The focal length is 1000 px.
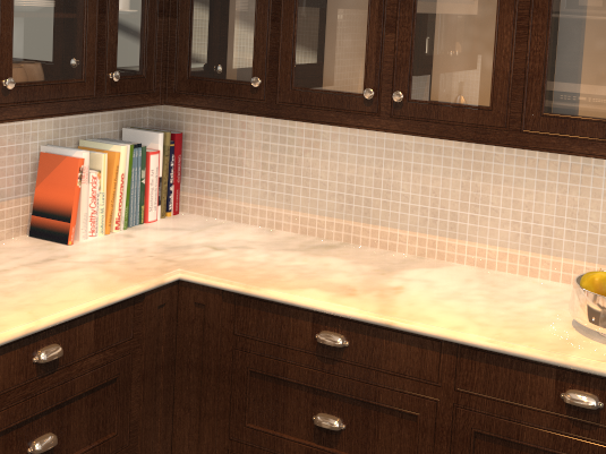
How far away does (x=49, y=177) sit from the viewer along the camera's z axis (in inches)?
125

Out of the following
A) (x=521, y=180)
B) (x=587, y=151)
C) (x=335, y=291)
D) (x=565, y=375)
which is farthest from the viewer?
(x=521, y=180)

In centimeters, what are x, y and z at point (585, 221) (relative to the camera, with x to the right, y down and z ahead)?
(83, -2, 296)

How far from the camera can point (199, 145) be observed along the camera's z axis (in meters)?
3.60

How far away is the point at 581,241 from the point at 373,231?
2.23ft

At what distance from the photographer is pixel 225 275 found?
2.92 meters

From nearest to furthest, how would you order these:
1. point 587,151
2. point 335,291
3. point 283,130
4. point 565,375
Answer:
point 565,375 → point 587,151 → point 335,291 → point 283,130

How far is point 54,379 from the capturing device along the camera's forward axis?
2.58 metres

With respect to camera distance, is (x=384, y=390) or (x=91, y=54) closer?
(x=384, y=390)

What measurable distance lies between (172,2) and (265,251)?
86 centimetres

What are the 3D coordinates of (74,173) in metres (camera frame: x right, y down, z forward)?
(-0.72, -0.17, 3.13)

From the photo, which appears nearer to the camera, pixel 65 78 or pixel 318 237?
pixel 65 78

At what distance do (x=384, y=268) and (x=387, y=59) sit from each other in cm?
65

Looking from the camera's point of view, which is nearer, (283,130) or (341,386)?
(341,386)

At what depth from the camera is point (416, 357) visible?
2.64 m

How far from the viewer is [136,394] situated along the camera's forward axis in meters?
2.90

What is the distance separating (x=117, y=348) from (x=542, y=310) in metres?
1.16

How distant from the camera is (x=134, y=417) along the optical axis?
2904 millimetres

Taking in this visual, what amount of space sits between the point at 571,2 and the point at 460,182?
2.45 ft

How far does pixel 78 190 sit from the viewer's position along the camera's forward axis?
3.14 metres

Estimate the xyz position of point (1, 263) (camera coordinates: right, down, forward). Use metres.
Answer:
(-0.87, 0.10, 2.92)

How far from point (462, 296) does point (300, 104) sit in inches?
29.3

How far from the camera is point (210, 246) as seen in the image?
3232mm
